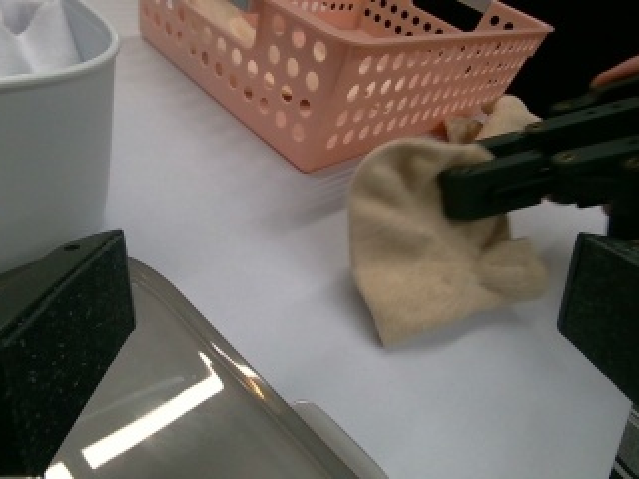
So how far is the surface at (82,348) from the surface at (8,158), in cm? A rough figure will do. About 8 centimetres, straight-line.
So how far is the surface at (256,214) from the surface at (148,58), in cm? A rough figure will do. About 17 centimetres, straight-line.
So how far is the surface at (462,254) from the surface at (348,134), in cm? A rough figure will do. About 10 centimetres, straight-line.
Can you tell how far the surface at (82,348) is from the camera, in cm? A rough figure will do. 7 centimetres.
Compute the depth of the surface at (348,134) in camera coordinates. I need it in cm. A rough figure will do. Somewhere near 26 centimetres.
Is the surface at (256,214) at less than 40 centimetres from the camera? Return a boolean. true
